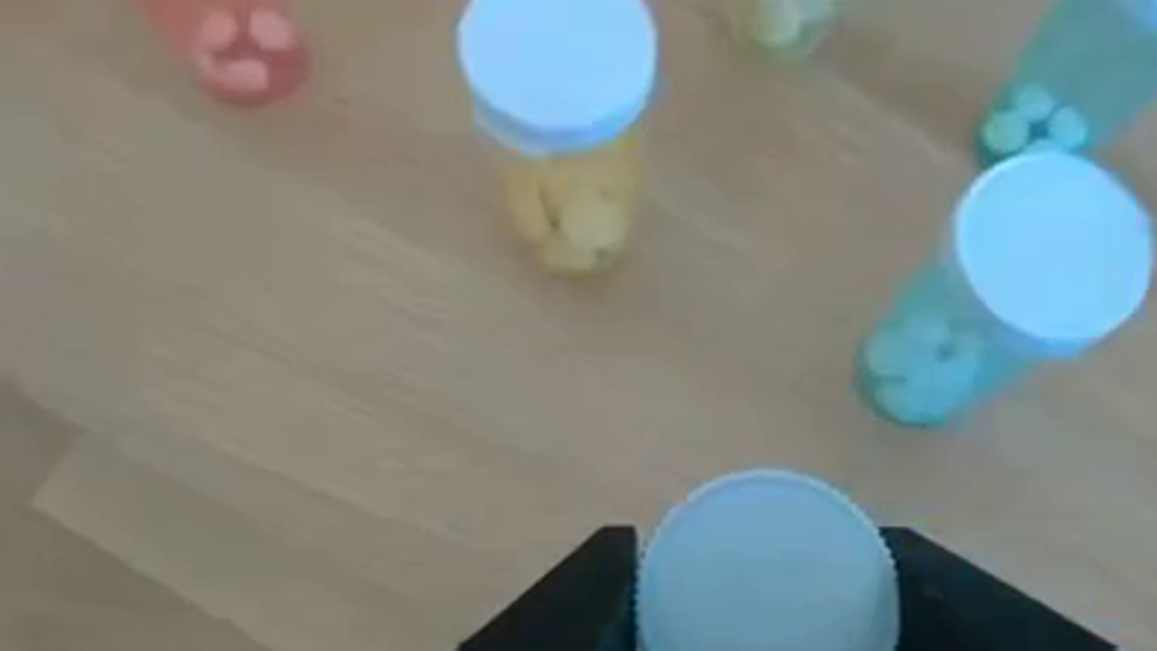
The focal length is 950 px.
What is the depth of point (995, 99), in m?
0.197
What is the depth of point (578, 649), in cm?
7.4
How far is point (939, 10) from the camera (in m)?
0.203
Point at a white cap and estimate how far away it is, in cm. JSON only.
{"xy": [554, 25], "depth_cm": 12.8}
